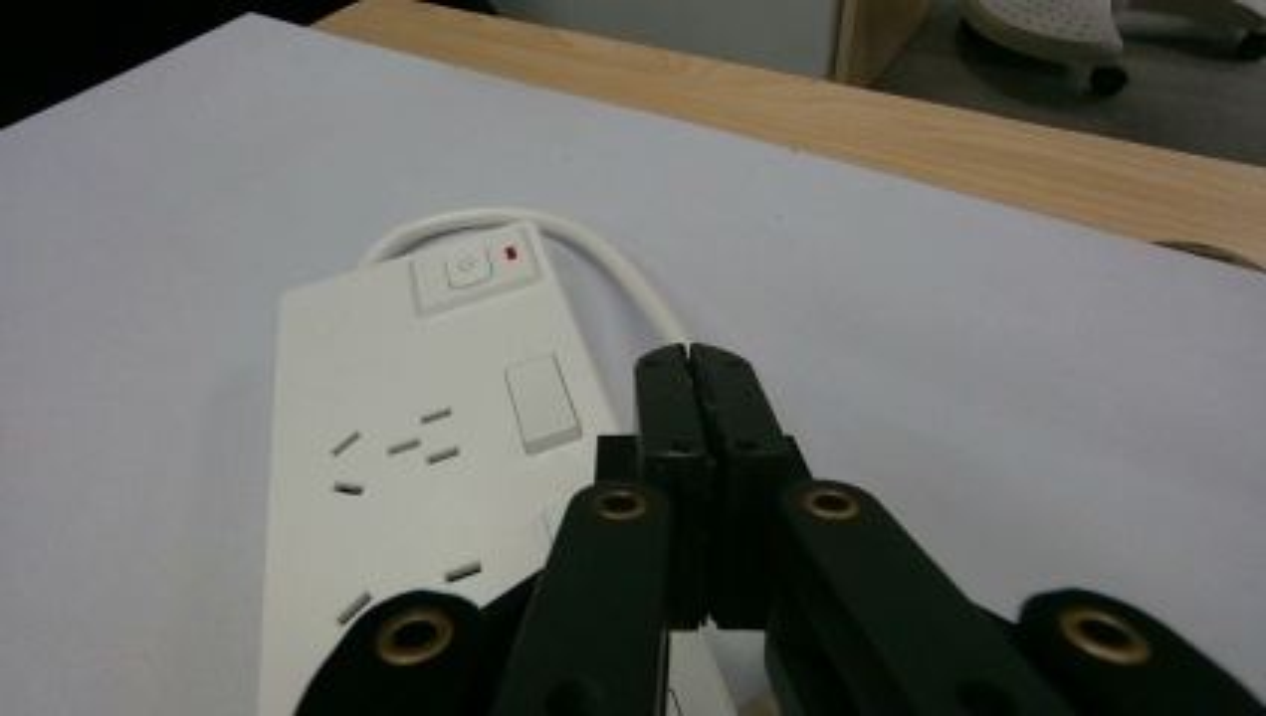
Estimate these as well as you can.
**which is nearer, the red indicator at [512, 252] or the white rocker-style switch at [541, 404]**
The white rocker-style switch

